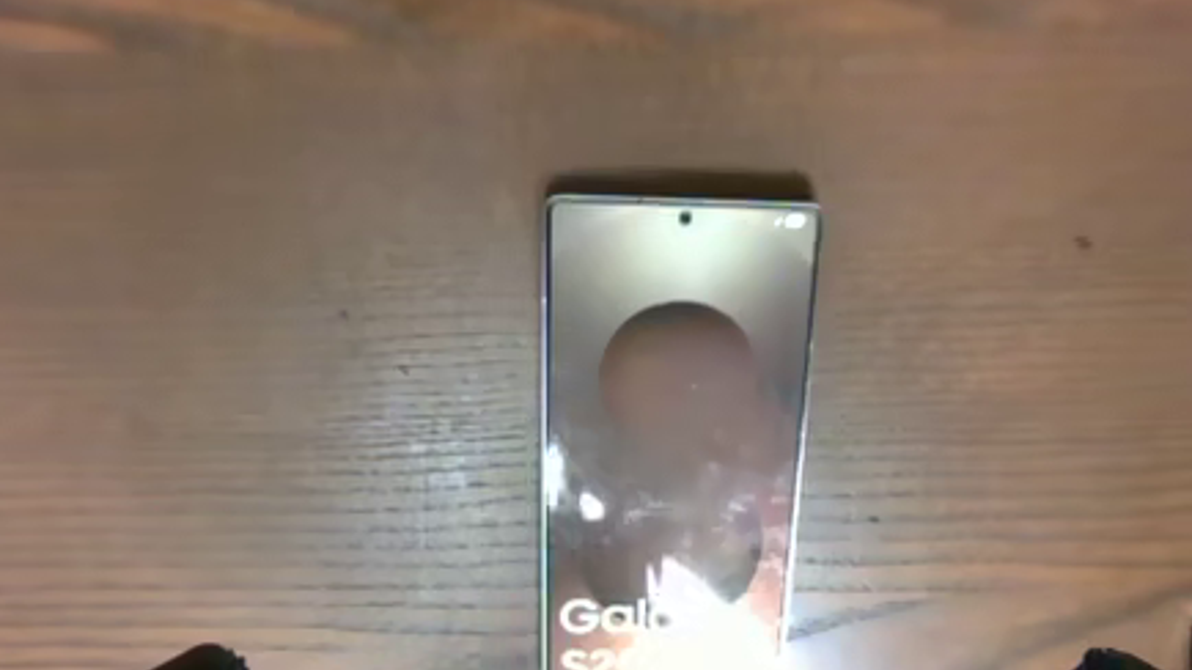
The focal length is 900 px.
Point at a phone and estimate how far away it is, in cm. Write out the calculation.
Position in the image: (679, 275)
Opposite edges: (546, 446), (801, 453)
Size in the image = √((801 − 546)² + (453 − 446)²) = 255 px
Real size ≈ 7.6 cm
Distance from the camera = focal length × real size / size in the image = 900 × 7.6 / 255 = 26.8 cm
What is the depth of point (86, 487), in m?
0.26
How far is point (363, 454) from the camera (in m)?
0.26
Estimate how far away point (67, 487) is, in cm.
25.4
